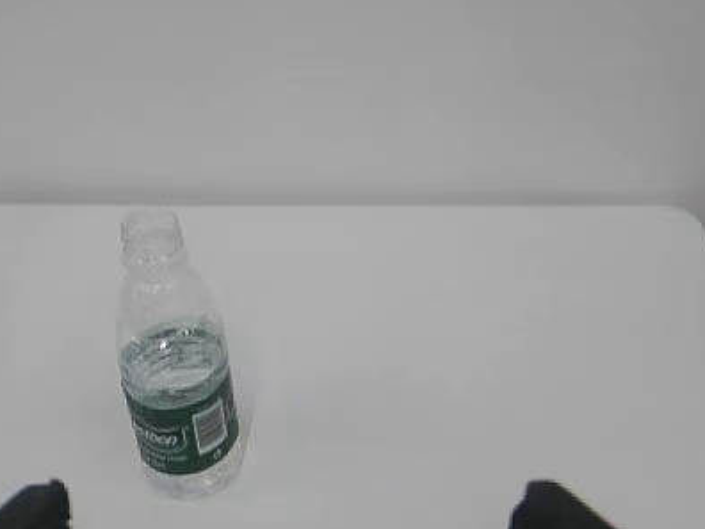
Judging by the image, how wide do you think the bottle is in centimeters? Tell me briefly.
That'd be about 5.8 cm.
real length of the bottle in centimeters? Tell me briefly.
It measures roughly 16.9 cm.
